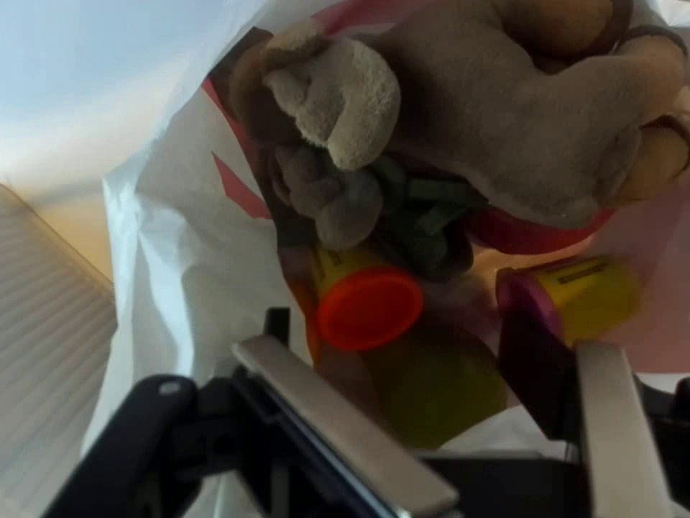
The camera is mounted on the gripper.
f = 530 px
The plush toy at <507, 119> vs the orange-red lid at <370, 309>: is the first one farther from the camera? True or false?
false
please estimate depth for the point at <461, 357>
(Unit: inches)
~11.2 inches
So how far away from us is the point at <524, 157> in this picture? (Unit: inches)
~7.8 inches
